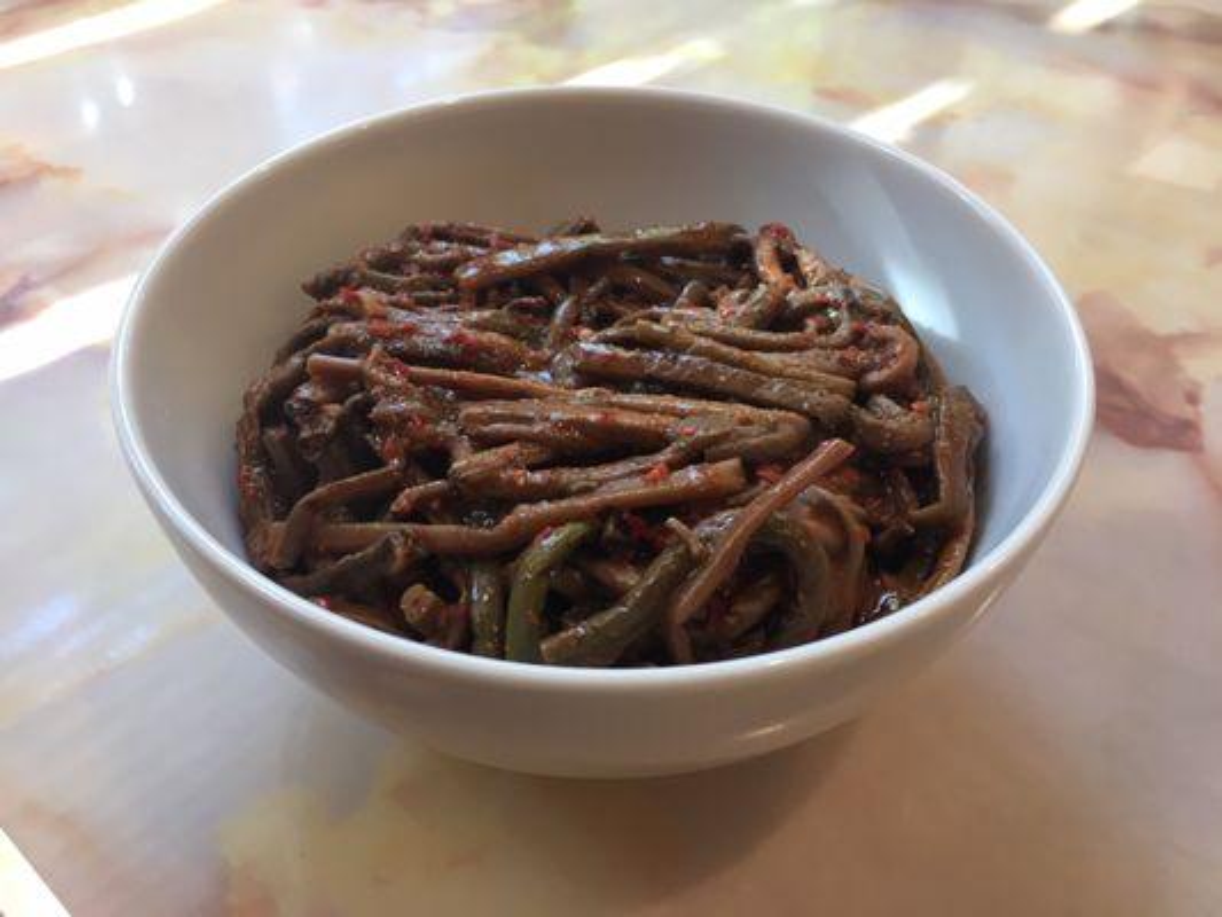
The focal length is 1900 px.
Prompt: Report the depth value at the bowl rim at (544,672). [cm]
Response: The depth is 24.4 centimeters.

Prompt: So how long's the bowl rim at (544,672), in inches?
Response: Looks like 5.2 inches.

